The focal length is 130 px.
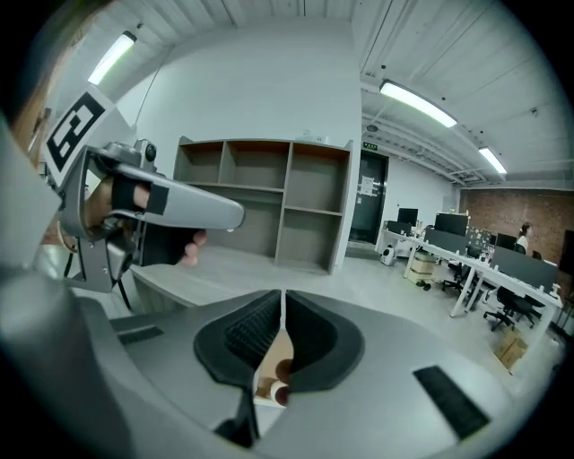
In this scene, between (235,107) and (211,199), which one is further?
(235,107)

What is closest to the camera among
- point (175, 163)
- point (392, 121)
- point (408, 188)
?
point (175, 163)

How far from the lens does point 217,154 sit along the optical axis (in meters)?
0.67

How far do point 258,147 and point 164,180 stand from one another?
2.122 ft

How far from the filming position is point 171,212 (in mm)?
75

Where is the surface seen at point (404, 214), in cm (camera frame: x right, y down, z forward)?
(258.0, -23.5, 238.5)

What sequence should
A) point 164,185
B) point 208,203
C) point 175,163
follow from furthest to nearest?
point 175,163, point 208,203, point 164,185

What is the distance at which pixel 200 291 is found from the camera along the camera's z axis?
343 mm

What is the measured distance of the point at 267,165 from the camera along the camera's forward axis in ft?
2.17

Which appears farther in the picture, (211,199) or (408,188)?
(408,188)

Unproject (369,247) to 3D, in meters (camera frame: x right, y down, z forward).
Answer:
(2.196, 0.593, 3.206)

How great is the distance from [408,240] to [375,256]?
3.272 ft

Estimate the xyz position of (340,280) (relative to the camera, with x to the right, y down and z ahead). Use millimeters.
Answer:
(237, 239, 540)

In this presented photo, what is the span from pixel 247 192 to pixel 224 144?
0.853ft

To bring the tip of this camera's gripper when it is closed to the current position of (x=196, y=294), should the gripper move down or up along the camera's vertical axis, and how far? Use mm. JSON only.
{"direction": "down", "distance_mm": 150}

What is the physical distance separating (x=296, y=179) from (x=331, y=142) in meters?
0.27

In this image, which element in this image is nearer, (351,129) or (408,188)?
(351,129)

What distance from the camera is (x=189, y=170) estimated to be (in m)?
0.69

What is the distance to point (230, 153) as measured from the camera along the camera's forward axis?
59.8 centimetres

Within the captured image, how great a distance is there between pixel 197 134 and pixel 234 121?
0.26m

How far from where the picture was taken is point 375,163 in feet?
9.75

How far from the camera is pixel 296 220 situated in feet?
2.27

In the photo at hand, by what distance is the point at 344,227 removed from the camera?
0.67 m

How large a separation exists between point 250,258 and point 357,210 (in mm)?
3360

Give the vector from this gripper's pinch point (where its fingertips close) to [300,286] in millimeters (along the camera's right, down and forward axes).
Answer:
(62, 171, 362)

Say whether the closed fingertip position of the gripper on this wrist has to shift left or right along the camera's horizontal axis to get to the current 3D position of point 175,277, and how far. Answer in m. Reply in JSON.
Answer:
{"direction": "left", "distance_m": 0.377}

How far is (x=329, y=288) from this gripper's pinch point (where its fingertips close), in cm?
44.2
